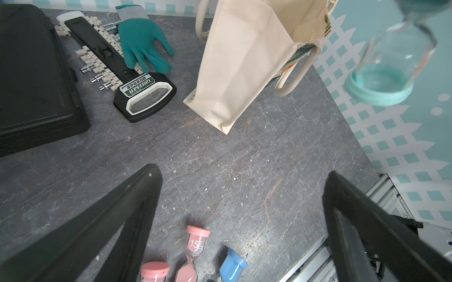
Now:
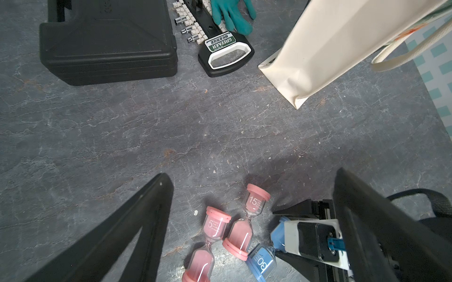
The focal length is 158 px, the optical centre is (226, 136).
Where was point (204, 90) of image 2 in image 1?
[126, 138]
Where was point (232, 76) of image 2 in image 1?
[156, 117]
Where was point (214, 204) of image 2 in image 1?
[152, 257]
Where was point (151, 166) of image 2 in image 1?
hidden
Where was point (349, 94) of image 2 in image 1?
[271, 109]
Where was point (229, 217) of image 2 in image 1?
[165, 270]
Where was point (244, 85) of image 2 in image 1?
[171, 123]
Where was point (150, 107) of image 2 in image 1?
[59, 173]
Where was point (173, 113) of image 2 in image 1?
[92, 172]
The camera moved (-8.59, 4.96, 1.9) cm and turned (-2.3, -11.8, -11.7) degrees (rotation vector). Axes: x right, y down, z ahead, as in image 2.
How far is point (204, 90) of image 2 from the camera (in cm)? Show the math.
Match in image 1: (126, 138)
Lens distortion: small
Corrected for the turn = (126, 138) rotated by (2.3, 11.8, 11.7) degrees = (169, 117)
Disparity in x = 169 − 204 = -35 px
Pixels from centre = 169 − 226 = -57 px
Depth = (focal length × move right − pixels from centre × move ahead) / disparity = (158 × (-8.59) − (-57) × 1.9) / (-35) = (-1357.22 − (-108.3)) / (-35) = -1248.92 / (-35) = 35.7 cm
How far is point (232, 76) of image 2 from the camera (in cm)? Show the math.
Match in image 1: (156, 117)
Lens distortion: small
Corrected for the turn = (156, 117) rotated by (2.3, 11.8, 11.7) degrees = (197, 102)
Disparity in x = 197 − 232 = -35 px
Pixels from centre = 197 − 226 = -29 px
Depth = (focal length × move right − pixels from centre × move ahead) / disparity = (158 × (-8.59) − (-29) × 1.9) / (-35) = (-1357.22 − (-55.1)) / (-35) = -1302.12 / (-35) = 37.2 cm
